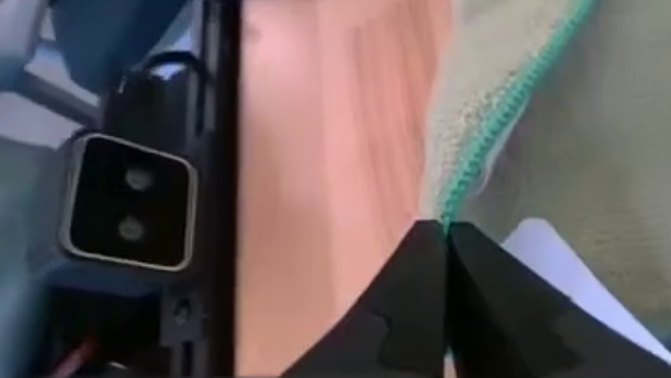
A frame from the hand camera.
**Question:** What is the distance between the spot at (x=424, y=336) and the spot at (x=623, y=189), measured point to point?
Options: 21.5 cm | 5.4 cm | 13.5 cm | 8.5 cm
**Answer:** 8.5 cm

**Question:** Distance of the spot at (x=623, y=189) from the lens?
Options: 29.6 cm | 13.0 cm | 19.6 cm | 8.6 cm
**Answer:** 13.0 cm

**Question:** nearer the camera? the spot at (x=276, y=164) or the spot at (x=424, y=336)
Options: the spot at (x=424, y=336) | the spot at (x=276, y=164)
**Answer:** the spot at (x=424, y=336)

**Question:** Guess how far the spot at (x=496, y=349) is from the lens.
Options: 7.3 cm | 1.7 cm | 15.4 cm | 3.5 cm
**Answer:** 7.3 cm

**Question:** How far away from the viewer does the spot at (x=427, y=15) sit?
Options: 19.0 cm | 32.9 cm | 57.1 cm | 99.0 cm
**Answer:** 19.0 cm

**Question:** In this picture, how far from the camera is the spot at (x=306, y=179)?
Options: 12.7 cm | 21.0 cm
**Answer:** 21.0 cm

